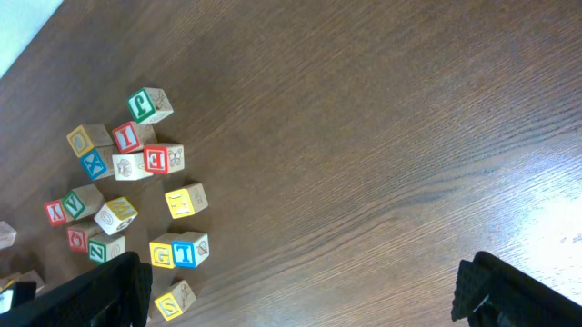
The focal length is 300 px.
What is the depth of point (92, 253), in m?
0.377
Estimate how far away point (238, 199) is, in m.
0.340
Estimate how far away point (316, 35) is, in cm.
28.8
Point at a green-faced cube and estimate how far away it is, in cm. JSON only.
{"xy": [150, 107], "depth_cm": 31.5}
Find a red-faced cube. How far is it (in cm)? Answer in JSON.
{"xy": [165, 153], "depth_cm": 32.1}
